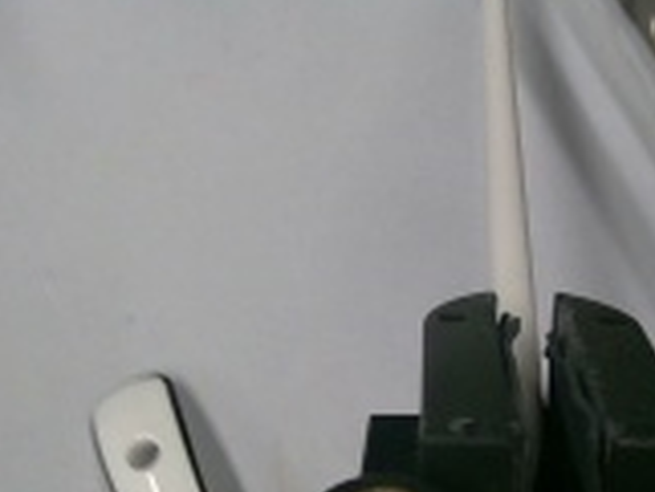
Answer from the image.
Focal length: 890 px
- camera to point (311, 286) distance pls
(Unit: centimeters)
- 18.9 centimeters
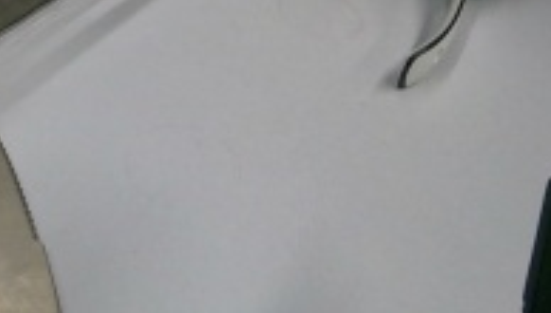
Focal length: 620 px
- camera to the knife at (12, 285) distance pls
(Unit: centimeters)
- 16.0 centimeters
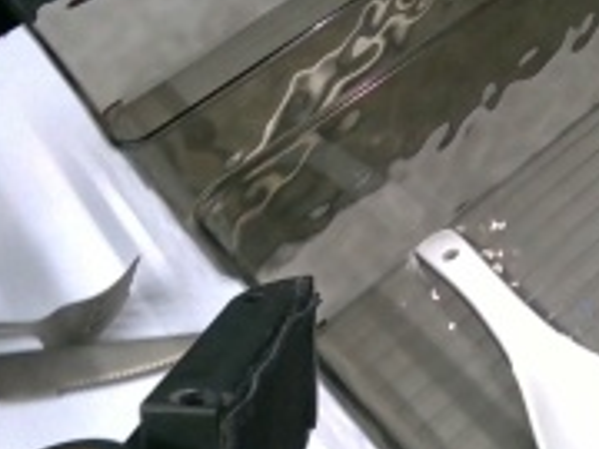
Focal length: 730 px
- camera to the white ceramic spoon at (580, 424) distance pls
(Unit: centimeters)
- 18.7 centimeters
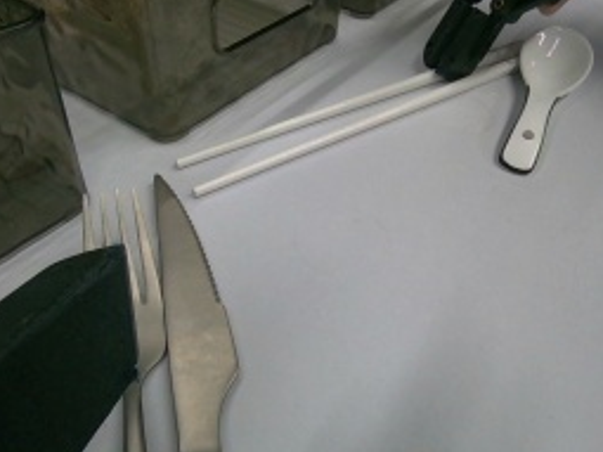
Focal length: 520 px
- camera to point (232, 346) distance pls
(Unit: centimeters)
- 17.2 centimeters
